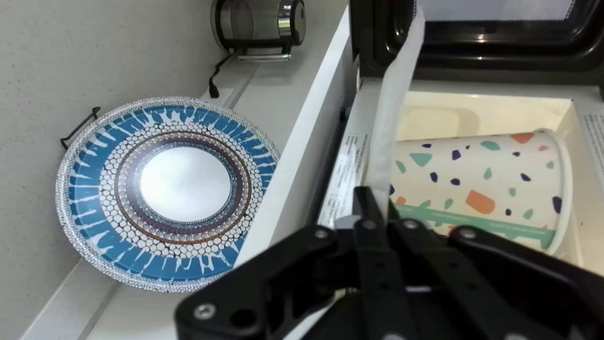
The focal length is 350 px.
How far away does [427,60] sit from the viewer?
1.260ft

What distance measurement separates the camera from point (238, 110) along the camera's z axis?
40.29 inches

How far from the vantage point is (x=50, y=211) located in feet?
2.047

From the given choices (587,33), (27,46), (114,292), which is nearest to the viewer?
(587,33)

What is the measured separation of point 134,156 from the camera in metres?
0.692

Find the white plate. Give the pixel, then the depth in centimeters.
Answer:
(394, 104), 15.9 centimeters

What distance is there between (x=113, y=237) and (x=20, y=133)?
222 millimetres

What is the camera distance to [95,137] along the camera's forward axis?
0.677m

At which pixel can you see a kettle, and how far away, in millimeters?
(259, 28), 1065 millimeters

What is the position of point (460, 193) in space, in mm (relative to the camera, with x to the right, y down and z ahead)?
(90, 13, 200)

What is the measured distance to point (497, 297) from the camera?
82mm

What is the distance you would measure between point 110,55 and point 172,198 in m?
0.325

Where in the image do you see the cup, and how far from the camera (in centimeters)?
[476,184], 19.8 centimeters

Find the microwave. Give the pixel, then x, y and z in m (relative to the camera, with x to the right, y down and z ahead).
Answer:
(503,54), at (0.207, -0.122, 0.361)

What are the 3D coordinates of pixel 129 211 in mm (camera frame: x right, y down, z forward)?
(-318, 72, 627)

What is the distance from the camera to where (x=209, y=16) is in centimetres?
103.1

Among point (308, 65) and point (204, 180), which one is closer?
point (204, 180)

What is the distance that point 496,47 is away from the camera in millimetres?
361

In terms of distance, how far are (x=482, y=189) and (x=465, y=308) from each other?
0.444ft

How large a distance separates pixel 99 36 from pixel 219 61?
1.481 ft

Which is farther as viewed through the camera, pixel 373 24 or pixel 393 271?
pixel 373 24
